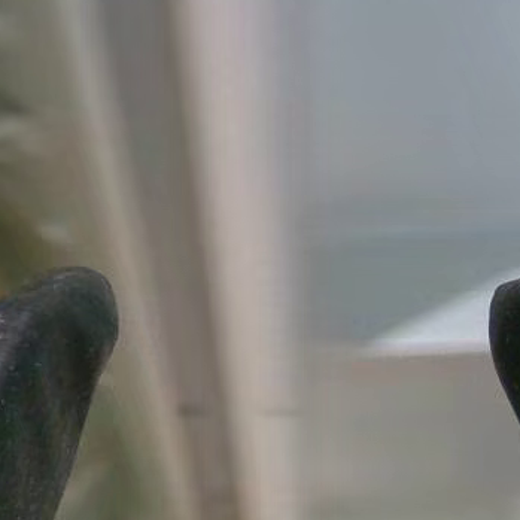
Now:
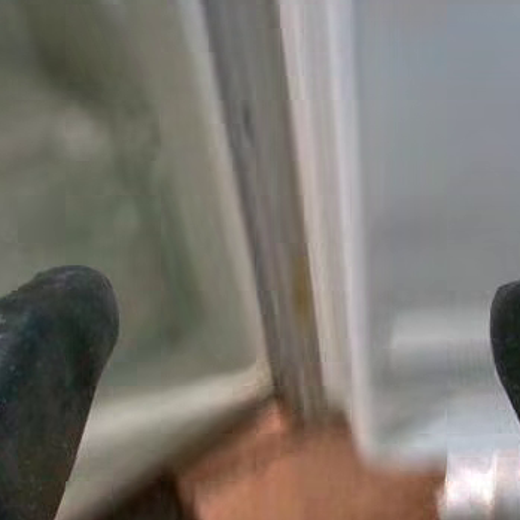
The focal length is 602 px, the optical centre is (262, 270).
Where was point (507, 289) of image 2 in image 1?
on the gripper
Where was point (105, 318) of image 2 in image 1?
on the gripper
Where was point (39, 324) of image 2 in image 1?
on the gripper
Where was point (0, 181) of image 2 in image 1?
hidden
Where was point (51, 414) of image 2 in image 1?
on the gripper
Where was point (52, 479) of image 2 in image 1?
on the gripper
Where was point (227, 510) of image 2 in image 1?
out of view
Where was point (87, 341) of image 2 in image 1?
on the gripper
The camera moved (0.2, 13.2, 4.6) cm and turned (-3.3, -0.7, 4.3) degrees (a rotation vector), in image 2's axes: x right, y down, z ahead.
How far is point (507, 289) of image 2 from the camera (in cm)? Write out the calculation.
Match in image 1: it moves with the camera, so can't triangulate
Estimated depth: about 10.0 cm
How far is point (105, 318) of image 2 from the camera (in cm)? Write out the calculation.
Match in image 1: it moves with the camera, so can't triangulate
Estimated depth: about 9.6 cm
